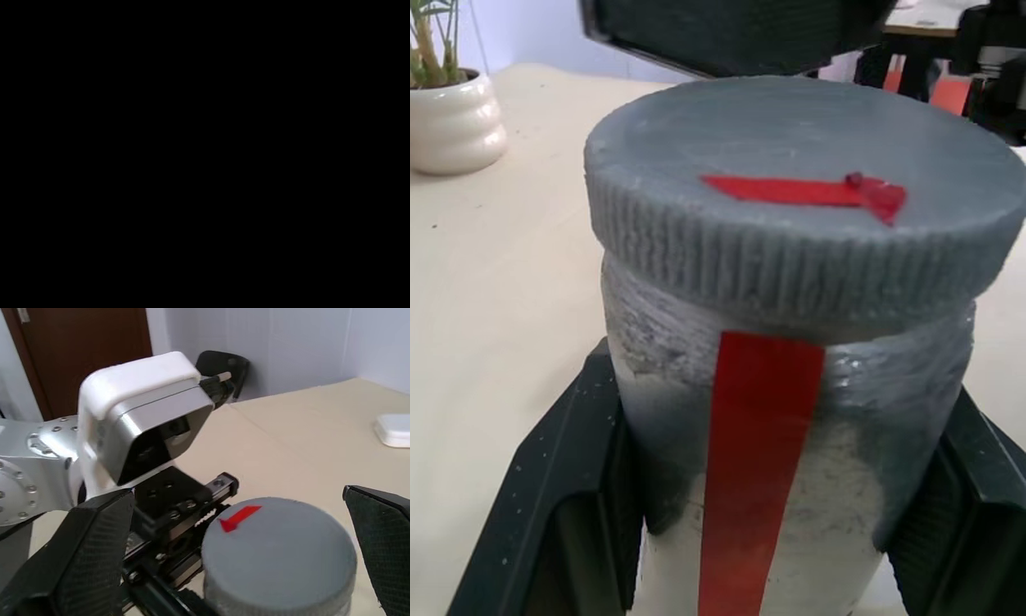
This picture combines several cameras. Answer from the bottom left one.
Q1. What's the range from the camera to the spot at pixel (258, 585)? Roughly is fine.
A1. 9 centimeters

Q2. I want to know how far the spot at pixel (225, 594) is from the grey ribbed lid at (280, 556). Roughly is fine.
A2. 2 centimeters

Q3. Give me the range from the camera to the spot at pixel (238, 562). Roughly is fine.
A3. 10 centimeters

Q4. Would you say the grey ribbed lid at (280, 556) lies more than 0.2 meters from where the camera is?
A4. no

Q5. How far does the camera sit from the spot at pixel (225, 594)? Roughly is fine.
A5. 9 centimeters

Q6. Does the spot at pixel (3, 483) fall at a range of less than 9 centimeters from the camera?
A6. no

